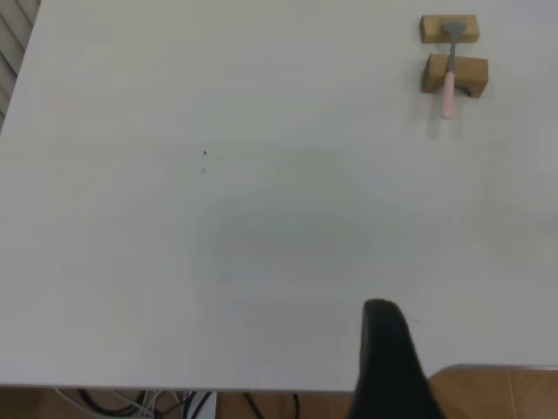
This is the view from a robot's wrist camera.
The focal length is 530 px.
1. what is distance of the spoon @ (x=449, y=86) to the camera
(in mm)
549 mm
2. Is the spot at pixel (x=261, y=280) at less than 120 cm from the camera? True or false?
true
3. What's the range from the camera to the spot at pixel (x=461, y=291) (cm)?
48.4 cm
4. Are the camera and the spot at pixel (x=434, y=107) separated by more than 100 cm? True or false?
false
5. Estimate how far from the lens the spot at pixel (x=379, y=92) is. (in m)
0.586 m
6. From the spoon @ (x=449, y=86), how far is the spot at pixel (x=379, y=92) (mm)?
74 mm
